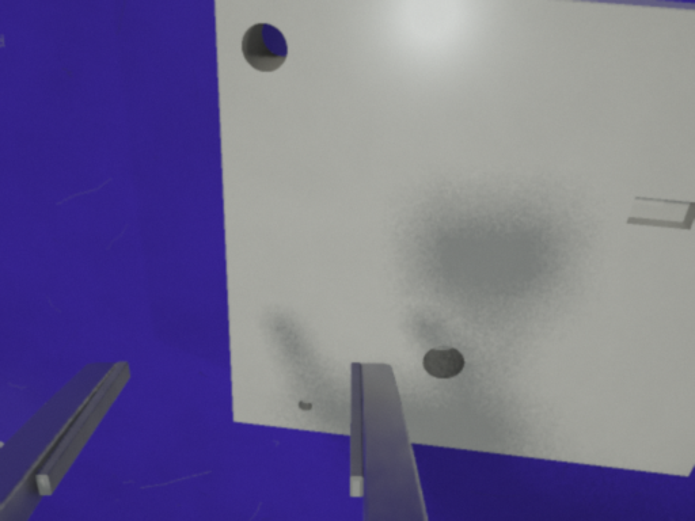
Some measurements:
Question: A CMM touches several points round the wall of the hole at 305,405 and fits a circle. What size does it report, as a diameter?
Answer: 0.7 cm.

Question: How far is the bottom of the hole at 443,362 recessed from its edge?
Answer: 2.0 cm.

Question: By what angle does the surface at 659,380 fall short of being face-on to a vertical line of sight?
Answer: 0 degrees.

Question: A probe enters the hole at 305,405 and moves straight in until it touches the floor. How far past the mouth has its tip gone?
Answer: 0.5 cm.

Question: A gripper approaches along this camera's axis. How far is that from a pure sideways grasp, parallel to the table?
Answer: 60 degrees.

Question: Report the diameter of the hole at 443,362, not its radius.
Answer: 1.8 cm.

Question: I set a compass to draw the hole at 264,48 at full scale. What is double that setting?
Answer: 1.5 cm.

